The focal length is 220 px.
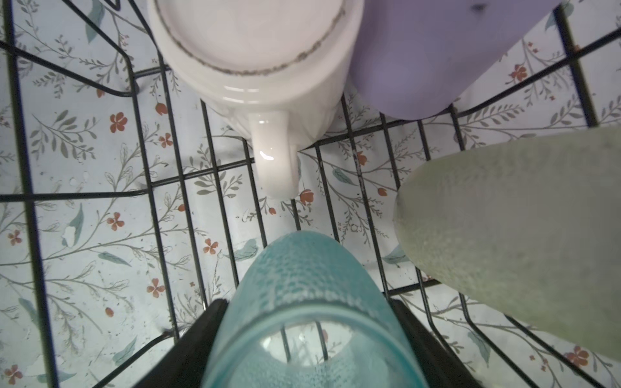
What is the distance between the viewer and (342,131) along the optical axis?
0.18 metres

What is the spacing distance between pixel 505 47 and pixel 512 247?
84 millimetres

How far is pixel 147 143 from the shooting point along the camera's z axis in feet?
0.61

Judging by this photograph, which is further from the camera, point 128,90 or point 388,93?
point 128,90

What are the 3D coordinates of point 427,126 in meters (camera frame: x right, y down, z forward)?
(0.099, -0.049, 0.181)

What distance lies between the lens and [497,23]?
0.267 feet

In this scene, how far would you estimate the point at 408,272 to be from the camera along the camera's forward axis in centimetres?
17.4

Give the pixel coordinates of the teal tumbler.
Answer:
(302,285)

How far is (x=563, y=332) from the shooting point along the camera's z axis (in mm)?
66

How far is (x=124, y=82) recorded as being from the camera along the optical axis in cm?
19.0

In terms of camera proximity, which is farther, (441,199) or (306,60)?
(441,199)

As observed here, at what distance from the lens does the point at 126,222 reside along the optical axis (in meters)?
0.18

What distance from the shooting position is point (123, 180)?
0.604 feet

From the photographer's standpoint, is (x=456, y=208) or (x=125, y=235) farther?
(x=125, y=235)

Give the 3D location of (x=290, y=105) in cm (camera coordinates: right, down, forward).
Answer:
(-0.7, -3.0, 8.4)

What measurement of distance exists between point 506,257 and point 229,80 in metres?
0.11

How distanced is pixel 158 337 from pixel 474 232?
0.23 m

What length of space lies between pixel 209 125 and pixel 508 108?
0.824 feet

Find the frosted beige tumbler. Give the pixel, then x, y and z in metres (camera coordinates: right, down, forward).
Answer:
(504, 235), at (0.066, 0.015, 0.073)
